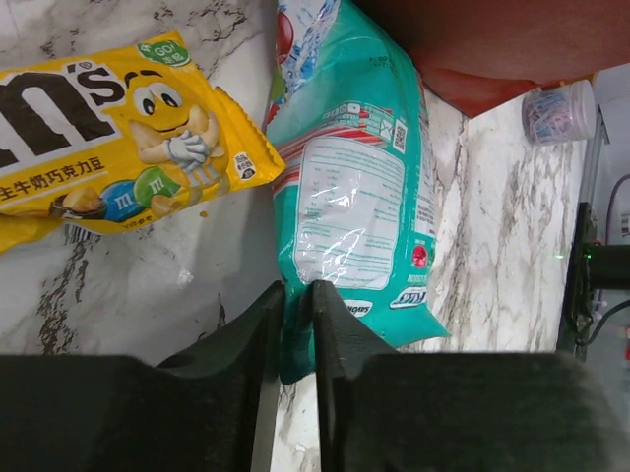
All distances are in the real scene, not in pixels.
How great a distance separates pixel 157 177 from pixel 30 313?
55 mm

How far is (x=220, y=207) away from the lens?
0.510ft

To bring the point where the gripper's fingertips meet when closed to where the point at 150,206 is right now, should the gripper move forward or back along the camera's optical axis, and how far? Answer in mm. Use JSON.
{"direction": "back", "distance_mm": 44}

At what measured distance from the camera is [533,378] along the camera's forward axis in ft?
0.106

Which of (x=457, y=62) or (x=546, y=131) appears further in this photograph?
(x=546, y=131)

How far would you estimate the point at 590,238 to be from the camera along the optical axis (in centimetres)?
57.1

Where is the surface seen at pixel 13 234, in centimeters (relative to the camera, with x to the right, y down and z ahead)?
(-7.0, -0.2, 8.8)

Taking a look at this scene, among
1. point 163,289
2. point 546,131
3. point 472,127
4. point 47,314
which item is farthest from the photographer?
point 546,131

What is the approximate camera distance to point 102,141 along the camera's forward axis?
0.319ft

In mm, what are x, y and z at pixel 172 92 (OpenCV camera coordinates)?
(-43, -44, 114)

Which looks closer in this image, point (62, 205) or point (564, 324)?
point (62, 205)

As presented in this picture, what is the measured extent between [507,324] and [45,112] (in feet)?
1.234

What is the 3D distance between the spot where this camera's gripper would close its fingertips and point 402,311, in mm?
53

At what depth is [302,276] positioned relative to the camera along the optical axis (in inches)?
5.34

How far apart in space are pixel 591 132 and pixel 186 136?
431mm

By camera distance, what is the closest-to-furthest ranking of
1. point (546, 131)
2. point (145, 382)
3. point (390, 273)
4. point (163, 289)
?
point (145, 382), point (163, 289), point (390, 273), point (546, 131)

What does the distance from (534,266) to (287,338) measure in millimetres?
374

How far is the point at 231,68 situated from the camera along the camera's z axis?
0.530ft

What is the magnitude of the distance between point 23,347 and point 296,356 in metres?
0.080

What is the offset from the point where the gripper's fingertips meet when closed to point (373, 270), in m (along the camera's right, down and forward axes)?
(0.029, -0.007, 0.005)

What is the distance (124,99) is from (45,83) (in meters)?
0.018

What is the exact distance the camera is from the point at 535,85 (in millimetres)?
268

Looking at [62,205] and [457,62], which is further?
[457,62]

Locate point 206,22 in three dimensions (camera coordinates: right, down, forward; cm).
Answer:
(-4.5, -8.8, 15.4)

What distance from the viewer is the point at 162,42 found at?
122 millimetres

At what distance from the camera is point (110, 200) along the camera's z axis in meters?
0.096

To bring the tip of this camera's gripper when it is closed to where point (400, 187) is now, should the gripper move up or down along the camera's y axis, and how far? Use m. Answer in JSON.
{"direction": "up", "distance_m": 0.041}
